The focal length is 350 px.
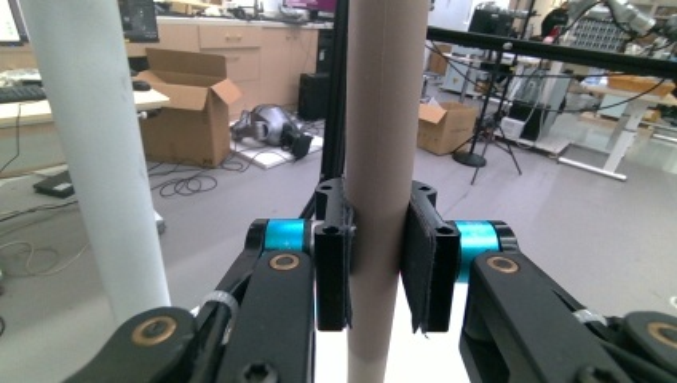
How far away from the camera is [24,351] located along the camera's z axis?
1021 mm

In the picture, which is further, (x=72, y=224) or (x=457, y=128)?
(x=457, y=128)

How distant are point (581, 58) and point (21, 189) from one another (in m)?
2.478

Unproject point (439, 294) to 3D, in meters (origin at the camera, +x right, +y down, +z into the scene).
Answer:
(0.024, 0.024, 0.080)

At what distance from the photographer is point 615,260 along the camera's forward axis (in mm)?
1745

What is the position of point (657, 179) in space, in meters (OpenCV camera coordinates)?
(2.668, -0.101, 2.881)

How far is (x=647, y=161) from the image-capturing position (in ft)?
10.694

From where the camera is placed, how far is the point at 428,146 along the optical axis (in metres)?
2.902

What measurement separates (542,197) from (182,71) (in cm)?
252.8

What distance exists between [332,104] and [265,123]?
1.221 meters

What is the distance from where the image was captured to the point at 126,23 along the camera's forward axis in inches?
57.36

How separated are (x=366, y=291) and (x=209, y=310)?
51 millimetres

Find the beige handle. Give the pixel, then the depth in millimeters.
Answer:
(382, 160), 85 millimeters

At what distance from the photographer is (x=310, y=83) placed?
3.159 metres

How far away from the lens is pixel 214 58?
87.14 inches

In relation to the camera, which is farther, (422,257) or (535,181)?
(535,181)

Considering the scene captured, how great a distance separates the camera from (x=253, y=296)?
0.062 m

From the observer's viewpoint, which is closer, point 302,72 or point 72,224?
point 72,224

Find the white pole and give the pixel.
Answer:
(91, 152)
